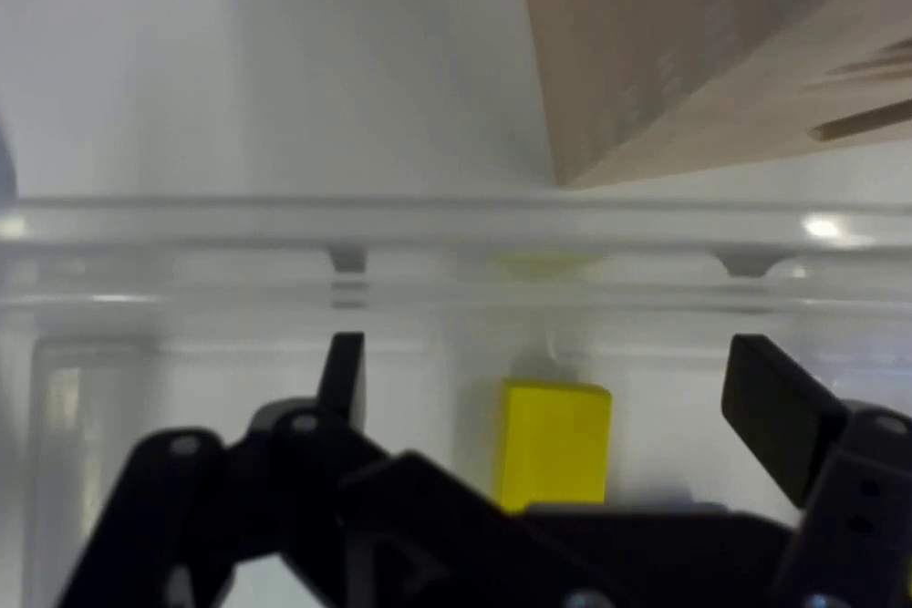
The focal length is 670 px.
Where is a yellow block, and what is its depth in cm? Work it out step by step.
Pixel: (556, 444)
Endpoints: (497, 444), (608, 452)
Apparent size = sqrt((608 - 497)^2 + (452 - 444)^2) = 111 px
Real size: about 3.2 cm
Distance = focal length * real size / apparent size = 670 * 3.2 / 111 = 19.3 cm
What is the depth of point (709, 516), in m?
0.096
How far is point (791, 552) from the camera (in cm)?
7.7
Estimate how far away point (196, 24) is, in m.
0.202
